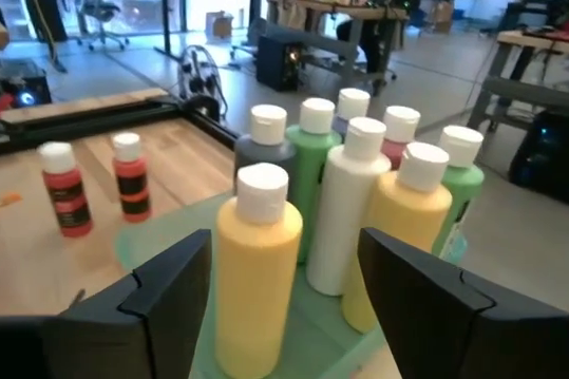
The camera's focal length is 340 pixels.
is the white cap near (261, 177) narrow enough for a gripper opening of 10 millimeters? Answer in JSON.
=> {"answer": false}
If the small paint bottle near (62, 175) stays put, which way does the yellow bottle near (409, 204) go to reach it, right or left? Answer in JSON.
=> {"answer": "left"}
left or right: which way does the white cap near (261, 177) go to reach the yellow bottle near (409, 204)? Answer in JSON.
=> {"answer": "right"}
